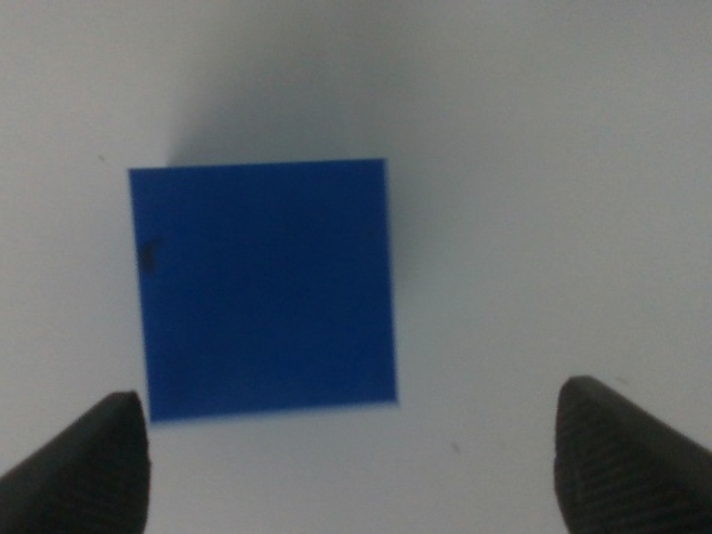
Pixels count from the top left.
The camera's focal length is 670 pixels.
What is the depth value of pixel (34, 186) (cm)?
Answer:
It's about 17.7 cm away.
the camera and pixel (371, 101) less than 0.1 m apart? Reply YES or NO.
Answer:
NO
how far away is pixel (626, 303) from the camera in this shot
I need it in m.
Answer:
Somewhere near 0.200 m.
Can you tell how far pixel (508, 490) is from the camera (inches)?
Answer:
The depth is 7.9 in.
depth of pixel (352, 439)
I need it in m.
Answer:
That's 0.194 m.
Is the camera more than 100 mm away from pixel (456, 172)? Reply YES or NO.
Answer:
YES
